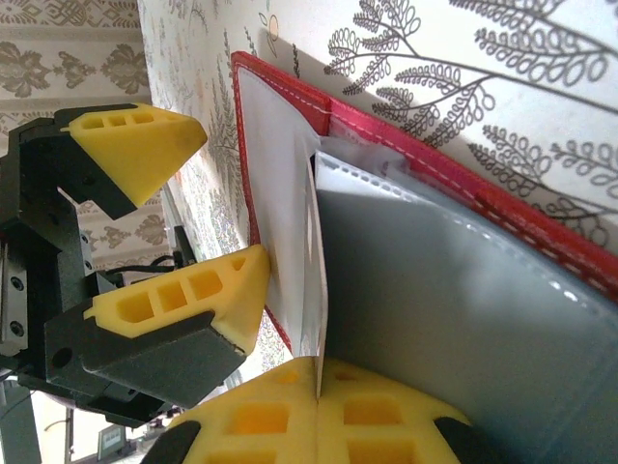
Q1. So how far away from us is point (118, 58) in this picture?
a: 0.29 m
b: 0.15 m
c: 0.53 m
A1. c

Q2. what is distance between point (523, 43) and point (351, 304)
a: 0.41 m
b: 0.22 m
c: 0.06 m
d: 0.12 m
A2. c

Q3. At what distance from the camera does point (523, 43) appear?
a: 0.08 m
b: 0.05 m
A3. b

